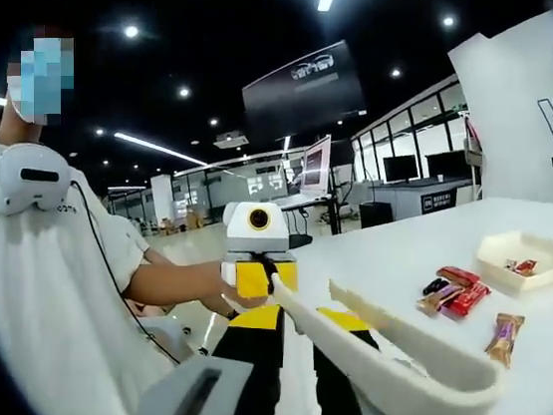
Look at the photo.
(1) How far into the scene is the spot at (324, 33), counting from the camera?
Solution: The image puts the spot at (324, 33) at a depth of 183.6 centimeters.
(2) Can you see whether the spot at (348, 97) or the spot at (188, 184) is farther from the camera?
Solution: Between the spot at (348, 97) and the spot at (188, 184), the more distant from the lens is the spot at (188, 184).
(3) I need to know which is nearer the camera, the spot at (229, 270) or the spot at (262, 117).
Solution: When the spot at (229, 270) and the spot at (262, 117) are compared by distance to the camera, the closer is the spot at (229, 270).
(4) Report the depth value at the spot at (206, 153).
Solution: The distance between the lens and the spot at (206, 153) is 484.0 centimeters.
